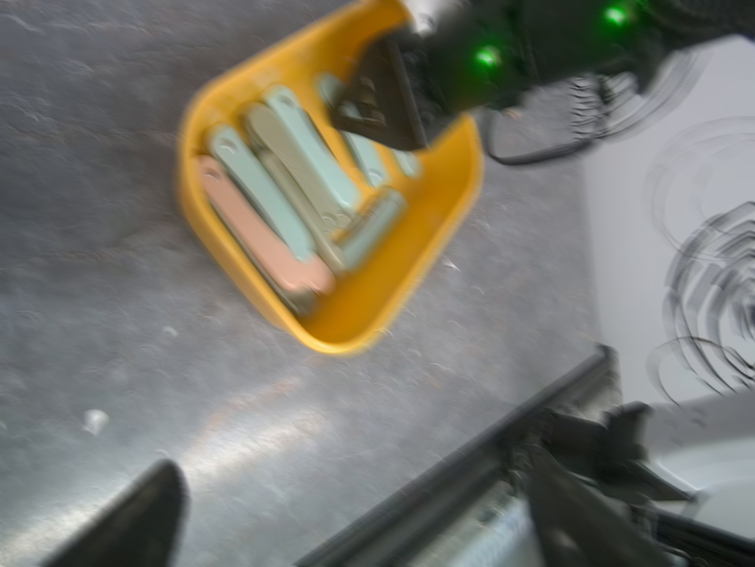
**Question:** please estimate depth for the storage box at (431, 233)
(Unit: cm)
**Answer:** 28.4

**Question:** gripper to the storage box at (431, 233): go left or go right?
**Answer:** right

